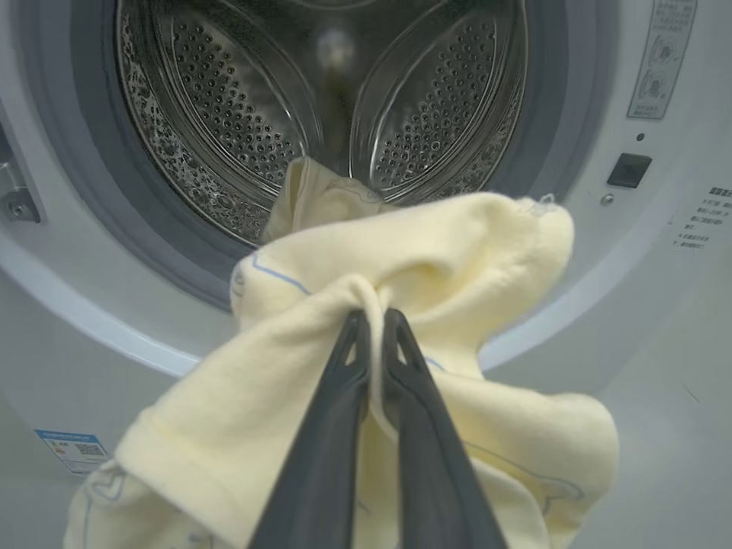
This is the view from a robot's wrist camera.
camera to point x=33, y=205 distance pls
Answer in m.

0.225 metres

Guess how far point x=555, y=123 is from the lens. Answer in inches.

8.4 inches

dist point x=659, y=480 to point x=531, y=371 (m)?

0.444 metres

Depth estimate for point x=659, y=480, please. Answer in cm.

56.9 centimetres

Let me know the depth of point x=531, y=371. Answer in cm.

35.0 centimetres

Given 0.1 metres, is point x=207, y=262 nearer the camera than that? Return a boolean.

false

